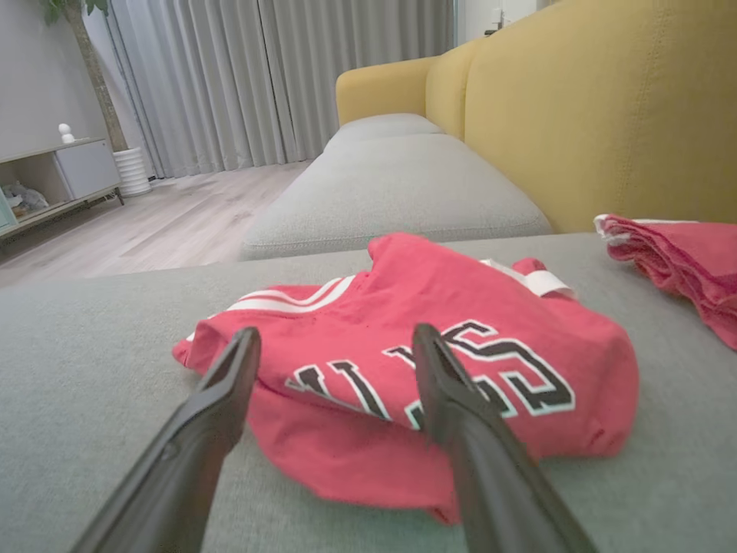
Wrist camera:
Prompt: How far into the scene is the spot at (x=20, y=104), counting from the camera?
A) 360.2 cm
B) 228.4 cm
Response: B

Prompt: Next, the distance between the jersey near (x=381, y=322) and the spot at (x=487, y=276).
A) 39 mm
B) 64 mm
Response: B

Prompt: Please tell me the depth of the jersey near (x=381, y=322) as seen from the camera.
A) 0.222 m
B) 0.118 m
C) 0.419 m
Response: A

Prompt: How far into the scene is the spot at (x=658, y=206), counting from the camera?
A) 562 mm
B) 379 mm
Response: A

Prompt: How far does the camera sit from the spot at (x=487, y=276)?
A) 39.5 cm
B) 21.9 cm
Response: B

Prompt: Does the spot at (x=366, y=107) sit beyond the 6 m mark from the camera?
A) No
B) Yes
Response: A

